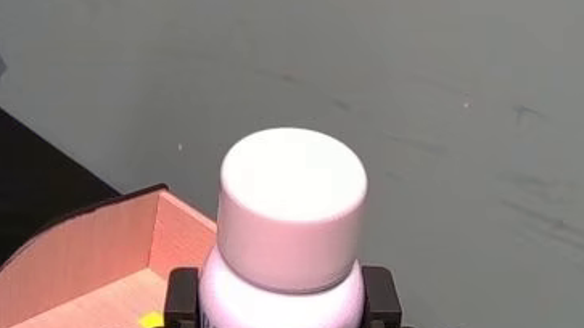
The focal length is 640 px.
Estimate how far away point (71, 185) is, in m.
0.63
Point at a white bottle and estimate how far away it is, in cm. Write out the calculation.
Location: (280, 275)
Edges: (202, 276), (362, 284)
Size in the image = √((362 − 202)² + (284 − 276)²) = 160 px
True size ≈ 3.7 cm
Depth = focal length × true size / size in the image = 640 × 3.7 / 160 = 14.8 cm
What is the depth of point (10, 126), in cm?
73.1
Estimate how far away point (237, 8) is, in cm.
51.4
